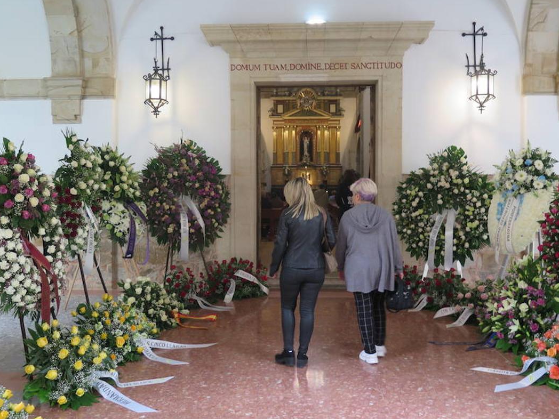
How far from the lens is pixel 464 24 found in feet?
25.1

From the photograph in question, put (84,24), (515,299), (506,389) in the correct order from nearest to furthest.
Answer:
(506,389) → (515,299) → (84,24)

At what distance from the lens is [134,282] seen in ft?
18.8

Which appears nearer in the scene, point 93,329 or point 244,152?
point 93,329

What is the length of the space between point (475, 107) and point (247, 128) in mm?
3398

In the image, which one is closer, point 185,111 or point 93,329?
point 93,329

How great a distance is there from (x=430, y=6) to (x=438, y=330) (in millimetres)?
4812

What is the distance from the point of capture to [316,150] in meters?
13.6

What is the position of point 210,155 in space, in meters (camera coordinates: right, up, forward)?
(-1.05, 0.81, 7.85)

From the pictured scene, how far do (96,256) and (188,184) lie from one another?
145 centimetres

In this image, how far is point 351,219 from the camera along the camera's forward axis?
4497 millimetres

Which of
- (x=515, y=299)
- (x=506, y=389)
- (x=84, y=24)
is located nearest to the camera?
(x=506, y=389)

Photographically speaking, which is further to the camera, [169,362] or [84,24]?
[84,24]

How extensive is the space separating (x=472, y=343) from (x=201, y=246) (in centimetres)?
369

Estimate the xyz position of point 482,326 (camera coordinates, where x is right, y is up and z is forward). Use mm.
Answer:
(2059, -1187, 5272)

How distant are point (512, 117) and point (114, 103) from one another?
595cm

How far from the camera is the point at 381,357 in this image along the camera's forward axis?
4.73 metres

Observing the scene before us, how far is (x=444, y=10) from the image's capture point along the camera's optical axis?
764cm

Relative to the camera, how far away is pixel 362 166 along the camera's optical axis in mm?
11320

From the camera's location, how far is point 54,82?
25.3 ft

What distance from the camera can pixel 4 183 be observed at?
3.89 meters

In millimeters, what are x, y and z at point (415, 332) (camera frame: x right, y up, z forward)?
(1453, -1310, 5540)

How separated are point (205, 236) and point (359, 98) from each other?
6.40 m
